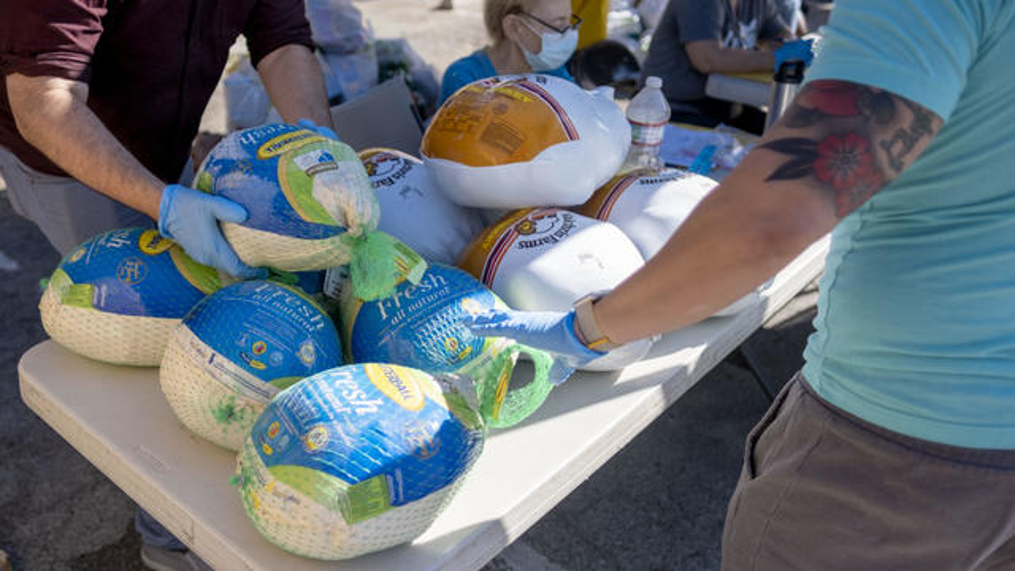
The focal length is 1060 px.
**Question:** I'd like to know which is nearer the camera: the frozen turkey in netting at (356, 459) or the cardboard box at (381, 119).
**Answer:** frozen turkey in netting

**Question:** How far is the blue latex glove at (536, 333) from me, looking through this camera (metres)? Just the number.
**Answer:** 1.40

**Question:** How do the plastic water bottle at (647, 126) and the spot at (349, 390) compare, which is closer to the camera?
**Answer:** spot at (349, 390)

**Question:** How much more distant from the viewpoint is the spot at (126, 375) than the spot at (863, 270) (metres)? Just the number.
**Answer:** 0.35

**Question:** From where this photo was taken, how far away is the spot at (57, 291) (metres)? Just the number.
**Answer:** 1.60

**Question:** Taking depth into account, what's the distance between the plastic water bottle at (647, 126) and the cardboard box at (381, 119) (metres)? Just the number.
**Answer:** 0.80

